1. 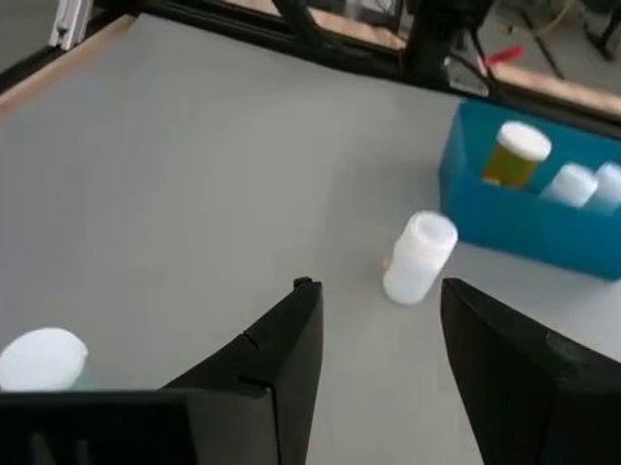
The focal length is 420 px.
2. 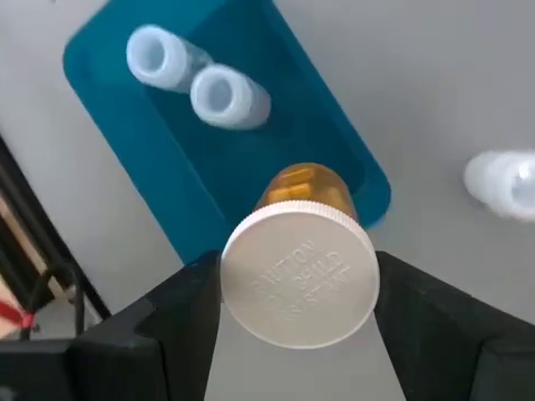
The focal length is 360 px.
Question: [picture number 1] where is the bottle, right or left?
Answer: Right

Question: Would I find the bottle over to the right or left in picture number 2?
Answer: Left

